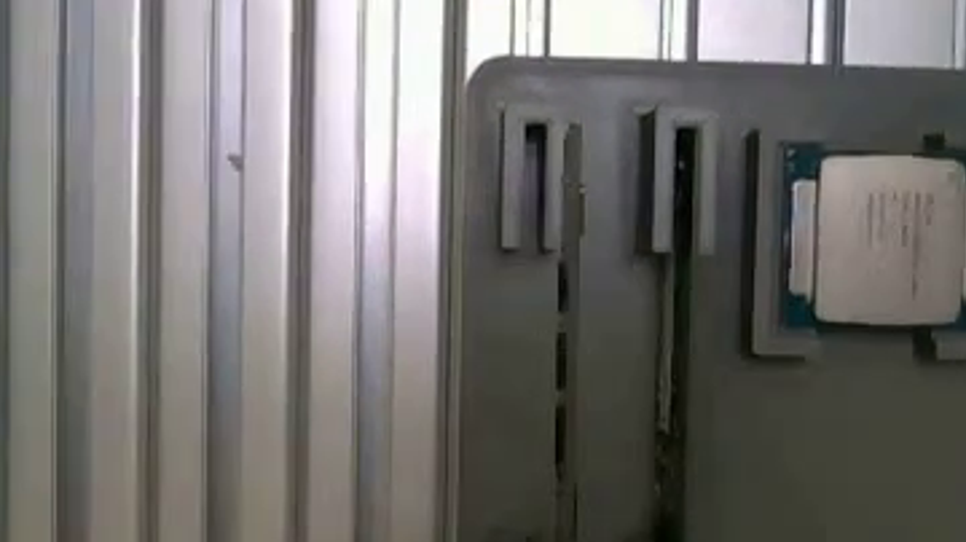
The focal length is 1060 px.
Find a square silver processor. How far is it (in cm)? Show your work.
Pixel: (886, 229)
Edge pixels: (888, 156), (888, 326)
Span in the image = 326 − 156 = 170 px
Actual span ≈ 4.2 cm
Depth = focal length × actual span / span in the image = 1060 × 4.2 / 170 = 26.2 cm
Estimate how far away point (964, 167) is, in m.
0.265
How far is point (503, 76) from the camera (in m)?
0.274
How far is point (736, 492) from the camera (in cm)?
27.8
